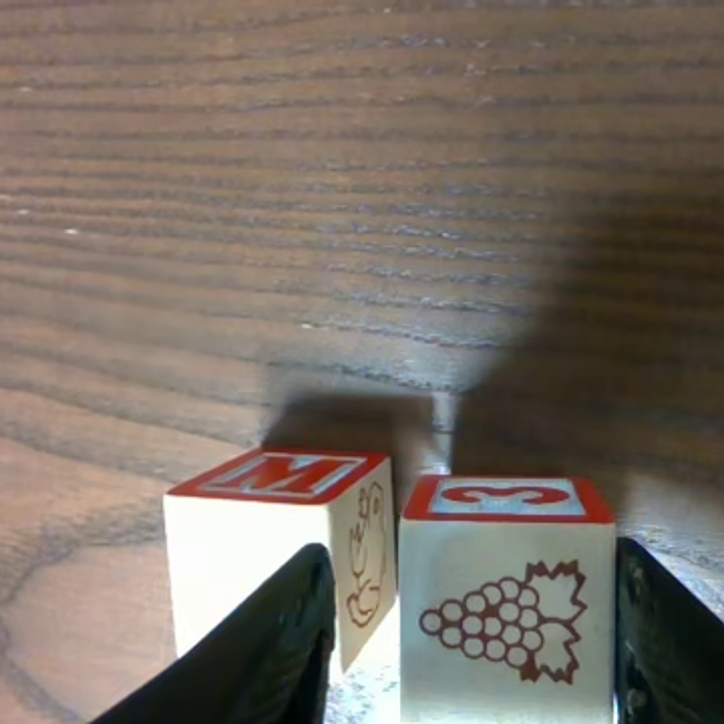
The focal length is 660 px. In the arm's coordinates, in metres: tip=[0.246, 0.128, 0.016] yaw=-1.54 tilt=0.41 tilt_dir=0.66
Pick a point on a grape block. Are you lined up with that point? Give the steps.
Grape block: at (495, 602)
Spot straight below the gripper: (457, 598)
Gap right in the picture ≈ 0.007 m
Gap up in the picture ≈ 0.004 m
Picture right, in the arm's axes = (cos(yaw), sin(yaw)) = (cos(-1.54), sin(-1.54)) = (0.031, -1.000)
Picture up, in the arm's axes = (-sin(yaw), cos(yaw)) = (1.000, 0.031)
Move = gap right × picture right + gap up × picture up = 0.007 × (0.031, -1.000) + 0.004 × (1.000, 0.031) = (0.004, -0.007) m
Goal = tip + move = (0.246, 0.128) + (0.004, -0.007) = (0.250, 0.121) m
Length of the move = √(0.004² + (-0.007)²) = 0.008 m
Lined up (within 0.02 m)? 0.008 < 0.02, so yes
